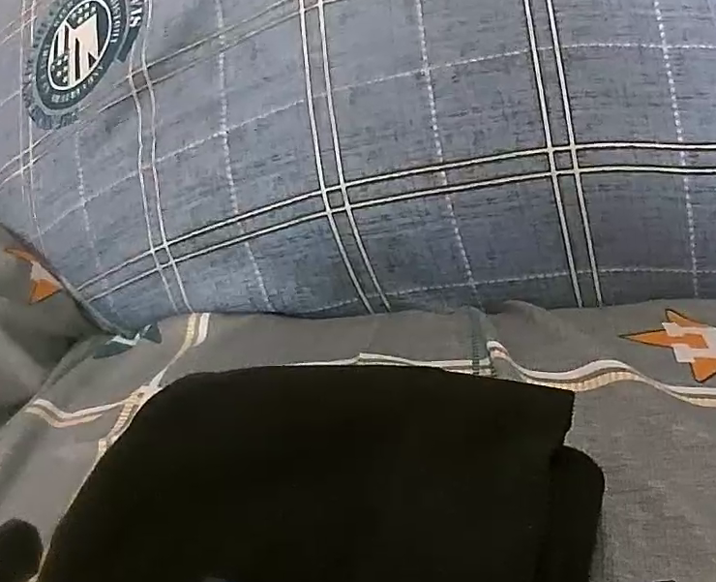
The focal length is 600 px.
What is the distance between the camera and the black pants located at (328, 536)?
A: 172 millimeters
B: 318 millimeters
A
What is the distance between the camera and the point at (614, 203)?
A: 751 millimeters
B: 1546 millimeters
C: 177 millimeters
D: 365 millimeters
D
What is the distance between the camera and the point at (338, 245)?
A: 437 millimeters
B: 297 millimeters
A
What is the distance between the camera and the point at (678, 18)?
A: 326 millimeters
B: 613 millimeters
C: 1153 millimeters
A
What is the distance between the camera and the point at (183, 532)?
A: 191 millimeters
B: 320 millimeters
A
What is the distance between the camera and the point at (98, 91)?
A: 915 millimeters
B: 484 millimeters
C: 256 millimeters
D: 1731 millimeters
B
